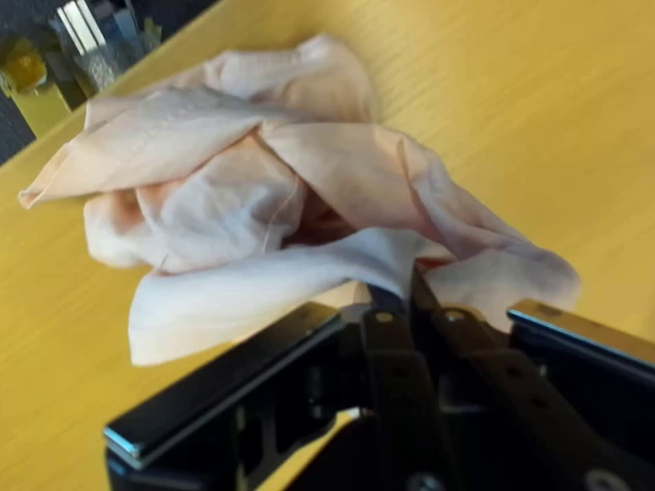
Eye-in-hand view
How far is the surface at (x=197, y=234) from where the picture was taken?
7.9 in
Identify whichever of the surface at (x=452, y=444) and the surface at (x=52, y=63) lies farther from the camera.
The surface at (x=52, y=63)
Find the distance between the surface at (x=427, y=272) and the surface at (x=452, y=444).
3.8 in
